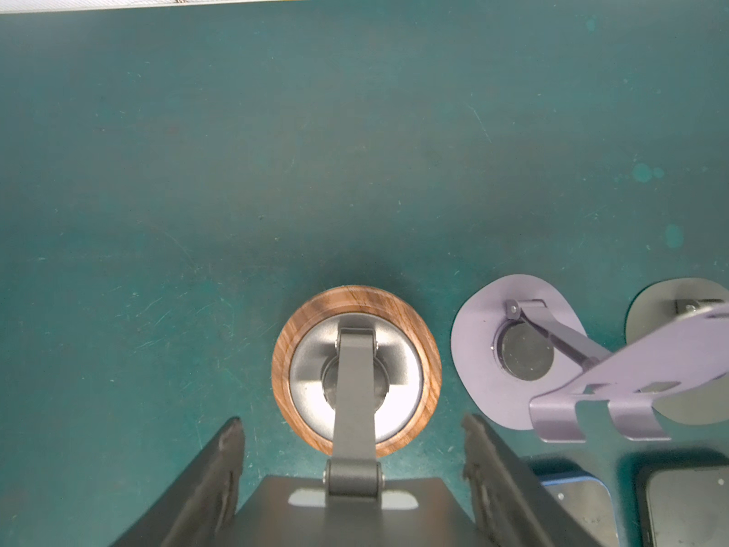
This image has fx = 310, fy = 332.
Weighing the round stand at x=310, y=374 against the lilac stand at x=476, y=331 for camera distance, the nearer is the round stand.
The range from the camera to the green mat at x=155, y=165 is 0.197 m.
Along the camera's viewing axis, pixel x=100, y=328 is 0.184 m out.
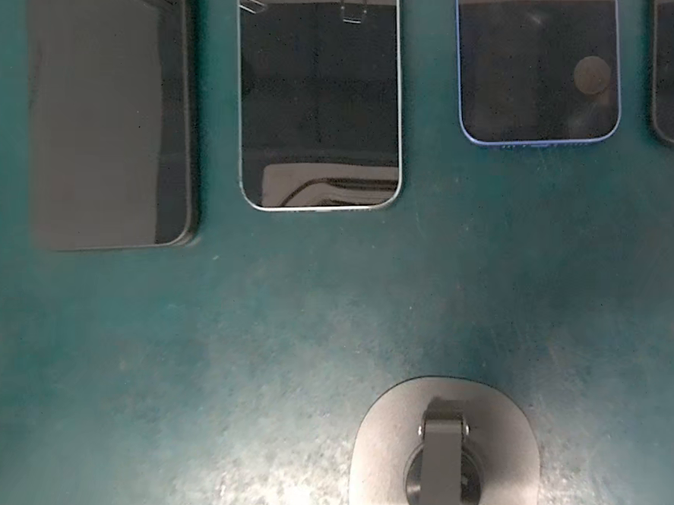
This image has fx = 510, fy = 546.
The range from the camera to pixel x=30, y=463 is 0.267 m.
Along the camera's viewing axis, pixel x=409, y=102 is 0.231 m out.
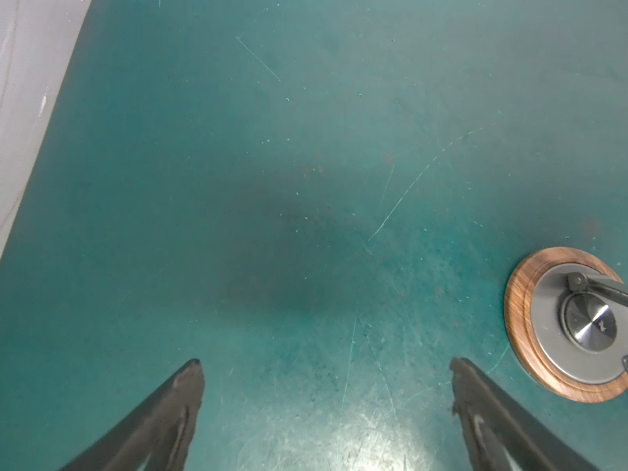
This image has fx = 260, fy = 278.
The range from the camera to the round wood-rimmed stand at x=572, y=322 is 0.161 m.
Along the camera's viewing axis, pixel x=468, y=369 is 0.085 m out.
